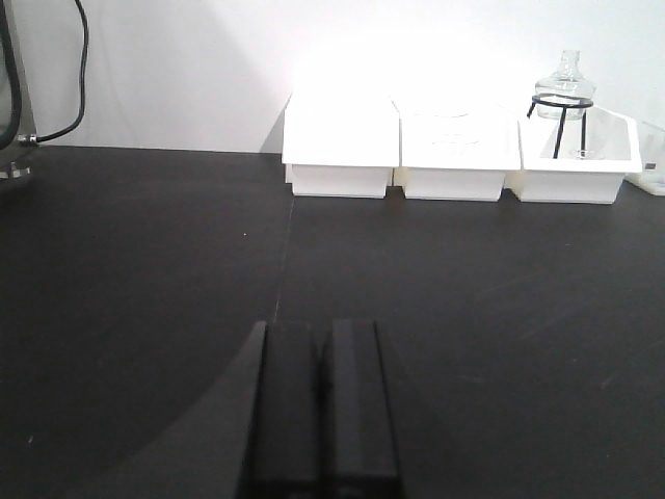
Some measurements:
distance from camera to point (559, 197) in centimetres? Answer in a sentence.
I'd say 70.1 cm.
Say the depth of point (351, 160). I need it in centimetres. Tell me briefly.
Roughly 67.0 cm.
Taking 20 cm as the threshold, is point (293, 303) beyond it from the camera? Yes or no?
Yes
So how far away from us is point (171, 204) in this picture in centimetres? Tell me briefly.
About 66.5 cm.
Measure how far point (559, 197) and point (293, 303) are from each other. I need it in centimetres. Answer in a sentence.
That's roughly 43.9 cm.
